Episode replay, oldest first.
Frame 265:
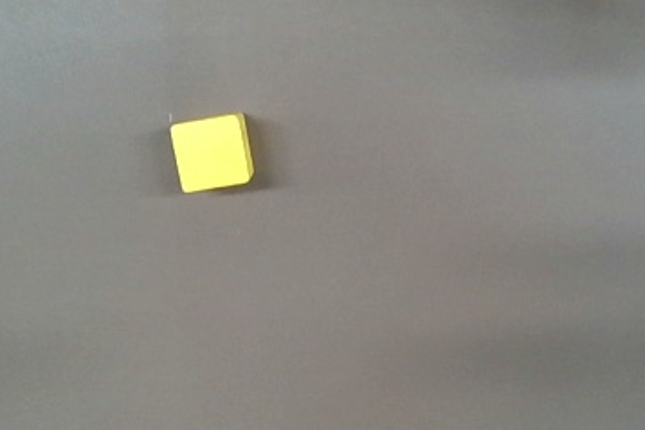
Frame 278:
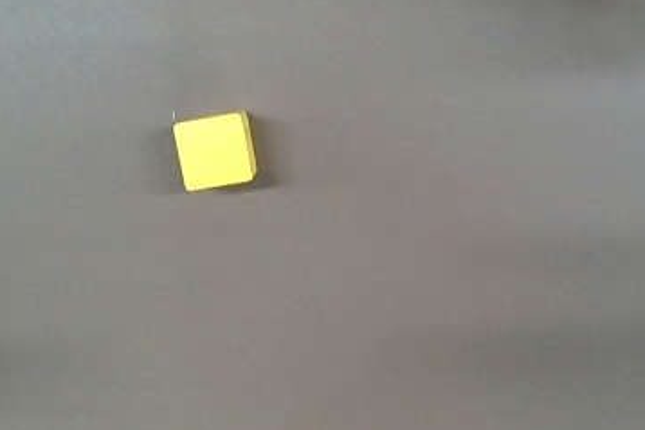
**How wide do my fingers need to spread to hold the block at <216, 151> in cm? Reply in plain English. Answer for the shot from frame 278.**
It measures about 5.4 cm.

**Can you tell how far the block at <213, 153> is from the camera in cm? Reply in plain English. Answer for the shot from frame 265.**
The block at <213, 153> sits about 49.0 cm away.

